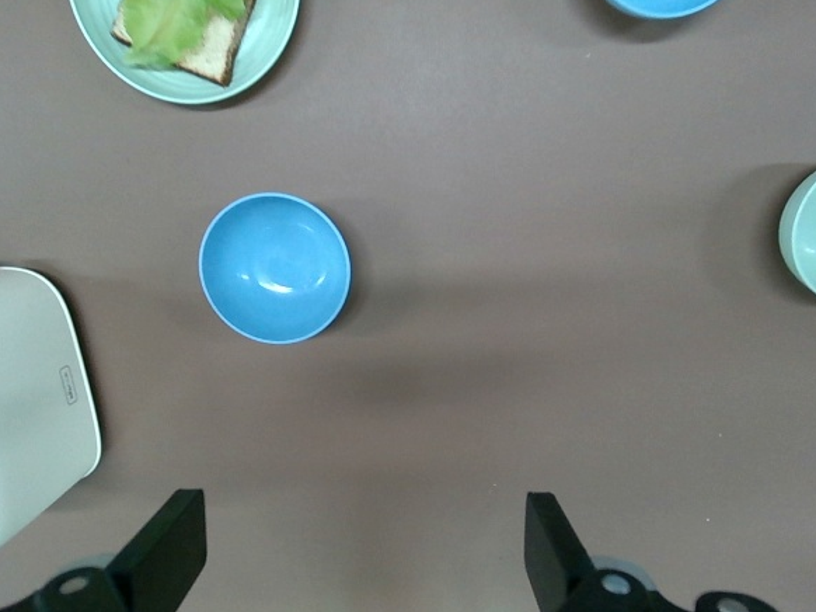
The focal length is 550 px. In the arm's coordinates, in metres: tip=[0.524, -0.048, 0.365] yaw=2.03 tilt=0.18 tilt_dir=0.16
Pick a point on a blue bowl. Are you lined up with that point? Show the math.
Blue bowl: pixel (275, 267)
Going straight down, the gripper lands at: (411, 263)
Offset right in the image ~ -0.129 m
Offset up in the image ~ 0.001 m
Image right, in the arm's axes = (cos(yaw), sin(yaw)) = (cos(2.03), sin(2.03)) = (-0.443, 0.896)
Image up, in the arm's axes = (-sin(yaw), cos(yaw)) = (-0.896, -0.443)
Move = offset right * image right + offset up * image up = -0.129 * (-0.443, 0.896) + 0.001 * (-0.896, -0.443) = (0.056, -0.116) m
New position = tip + move = (0.524, -0.048) + (0.056, -0.116) = (0.580, -0.164) m
Length of the move = sqrt(0.056**2 + (-0.116)**2) = 0.129 m
Lined up (within 0.02 m)? 0.129 >= 0.02, so no
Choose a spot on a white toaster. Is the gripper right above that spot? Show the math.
White toaster: pixel (25, 440)
Going straight down, the gripper lands at: (411, 263)
Offset right in the image ~ -0.335 m
Offset up in the image ~ -0.129 m
Image right, in the arm's axes = (cos(yaw), sin(yaw)) = (cos(2.03), sin(2.03)) = (-0.443, 0.896)
Image up, in the arm's axes = (-sin(yaw), cos(yaw)) = (-0.896, -0.443)
Move = offset right * image right + offset up * image up = -0.335 * (-0.443, 0.896) + (-0.129) * (-0.896, -0.443) = (0.264, -0.243) m
New position = tip + move = (0.524, -0.048) + (0.264, -0.243) = (0.788, -0.291) m
Length of the move = sqrt(0.264**2 + (-0.243)**2) = 0.359 m
Lined up (within 0.02 m)? 0.359 >= 0.02, so no
